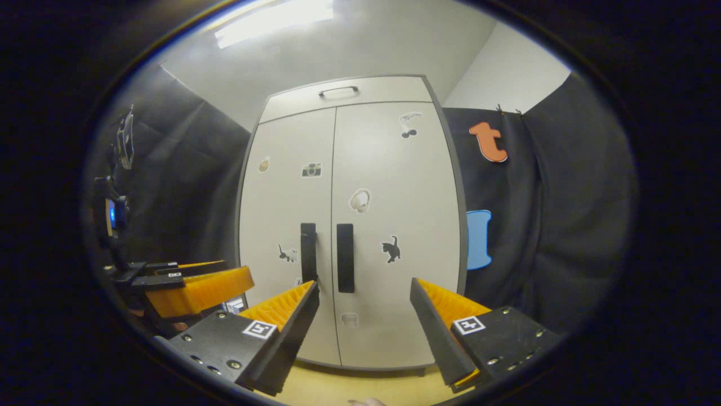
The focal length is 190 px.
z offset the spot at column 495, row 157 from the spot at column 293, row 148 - 8.9 inches
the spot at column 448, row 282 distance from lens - 11.3 inches
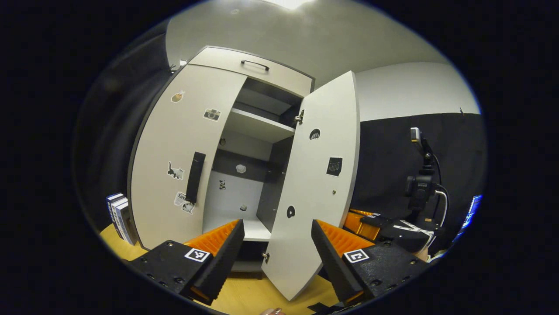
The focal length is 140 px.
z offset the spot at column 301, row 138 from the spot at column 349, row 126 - 7.0 inches
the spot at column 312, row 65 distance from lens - 56.2 inches
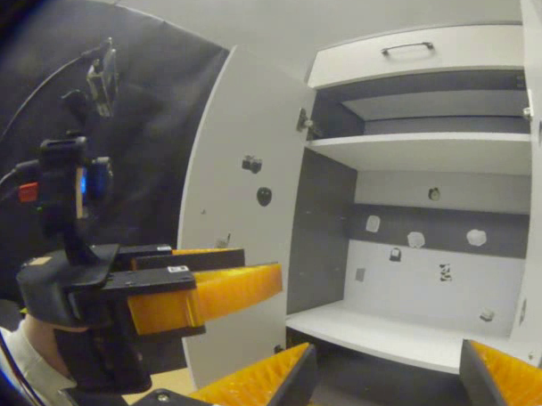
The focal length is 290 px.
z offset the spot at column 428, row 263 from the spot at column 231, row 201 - 4.3 inches
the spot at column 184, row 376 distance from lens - 33.4 inches
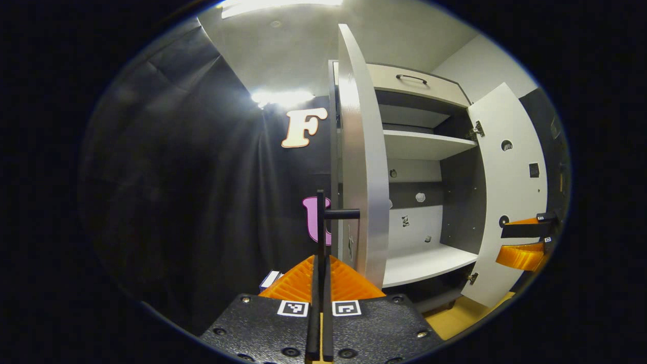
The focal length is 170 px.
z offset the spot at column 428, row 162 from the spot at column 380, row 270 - 22.2 inches
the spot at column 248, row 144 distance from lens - 31.6 inches
